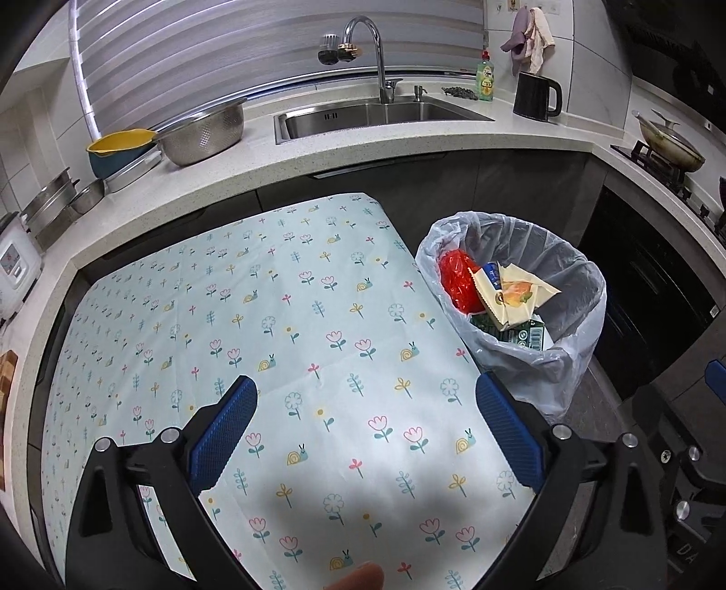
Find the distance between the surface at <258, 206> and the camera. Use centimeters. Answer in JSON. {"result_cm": 50.6}
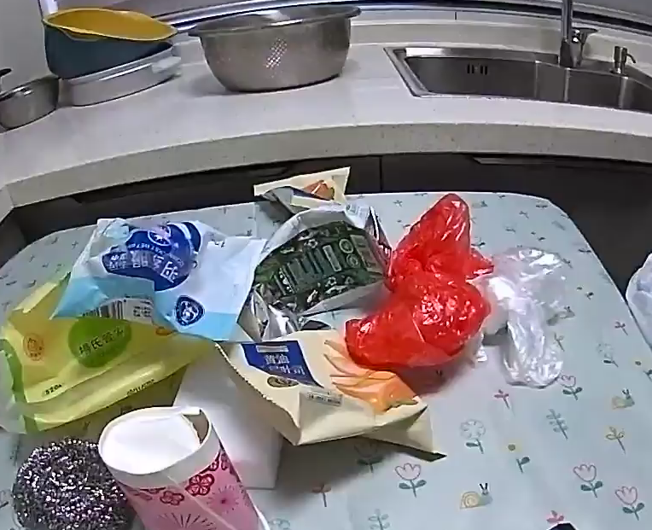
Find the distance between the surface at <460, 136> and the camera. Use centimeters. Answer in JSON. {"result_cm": 61.3}
